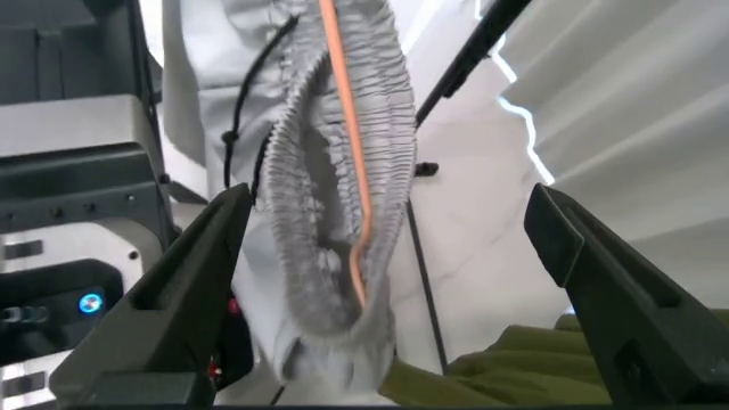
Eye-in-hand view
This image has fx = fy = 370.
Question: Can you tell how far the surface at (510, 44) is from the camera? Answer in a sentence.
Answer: In camera coordinates, the surface at (510, 44) has a depth of 1444 mm.

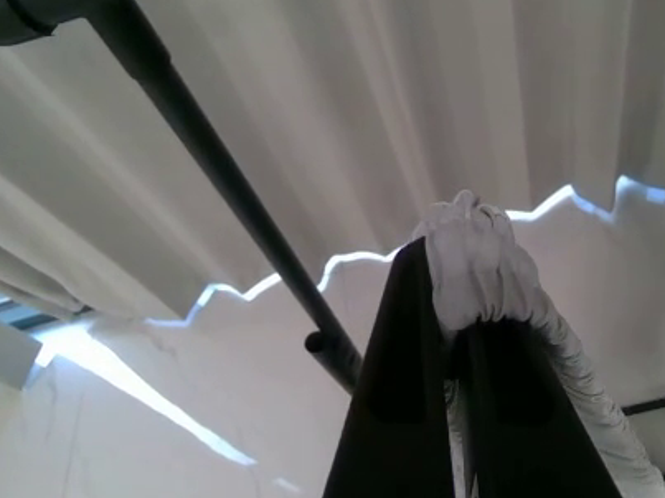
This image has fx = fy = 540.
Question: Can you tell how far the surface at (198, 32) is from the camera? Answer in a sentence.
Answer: In camera coordinates, the surface at (198, 32) has a depth of 976 mm.

